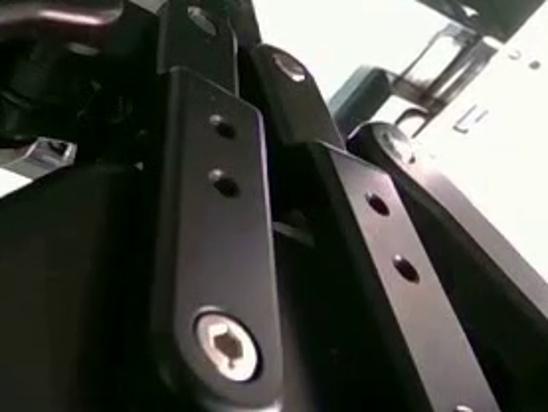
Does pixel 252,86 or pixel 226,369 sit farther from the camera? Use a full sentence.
Between pixel 252,86 and pixel 226,369, the more distant from the lens is pixel 252,86.
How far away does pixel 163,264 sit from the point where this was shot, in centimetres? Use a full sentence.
The estimated depth of pixel 163,264 from the camera is 8 cm.
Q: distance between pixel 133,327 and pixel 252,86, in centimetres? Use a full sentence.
The real-world distance between pixel 133,327 and pixel 252,86 is approximately 6 cm.
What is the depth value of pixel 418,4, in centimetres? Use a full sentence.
The distance from the camera to pixel 418,4 comes out to 22 cm.
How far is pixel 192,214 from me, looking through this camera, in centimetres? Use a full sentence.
Seen from the camera, pixel 192,214 lies at a depth of 8 cm.
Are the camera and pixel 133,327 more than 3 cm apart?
Yes.
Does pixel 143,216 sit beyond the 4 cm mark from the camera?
Yes.
